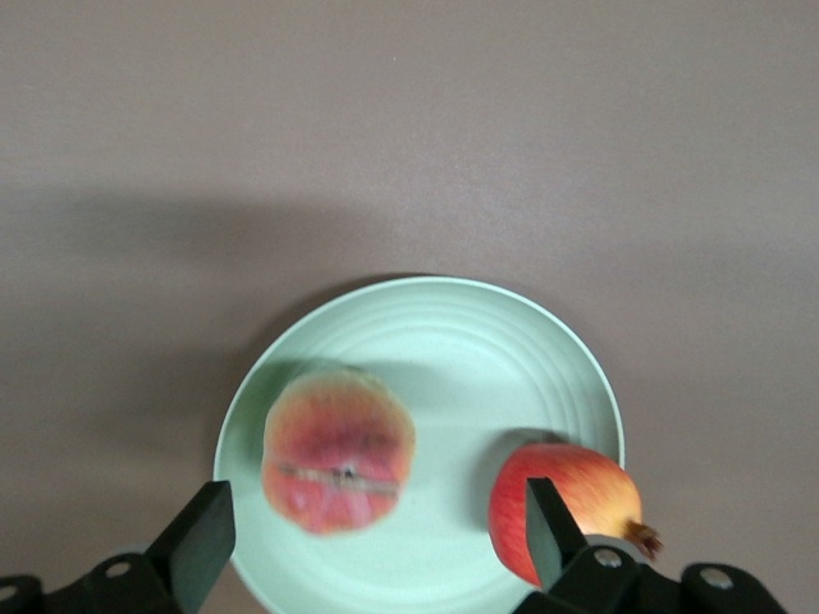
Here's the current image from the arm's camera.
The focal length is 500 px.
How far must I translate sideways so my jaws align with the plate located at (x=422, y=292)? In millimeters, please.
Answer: right by 17 millimeters
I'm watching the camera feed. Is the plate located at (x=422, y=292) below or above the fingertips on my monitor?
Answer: above
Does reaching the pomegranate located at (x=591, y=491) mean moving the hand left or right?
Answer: right
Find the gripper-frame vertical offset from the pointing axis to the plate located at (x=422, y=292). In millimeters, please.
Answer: up by 57 millimeters
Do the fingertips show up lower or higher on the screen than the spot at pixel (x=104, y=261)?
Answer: lower
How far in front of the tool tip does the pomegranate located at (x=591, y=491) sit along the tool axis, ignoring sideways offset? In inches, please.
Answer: approx. 3.0 inches
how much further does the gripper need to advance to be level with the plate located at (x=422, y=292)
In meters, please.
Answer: approx. 0.105 meters
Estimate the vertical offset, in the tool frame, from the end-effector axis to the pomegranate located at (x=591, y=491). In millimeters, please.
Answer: down by 41 millimeters
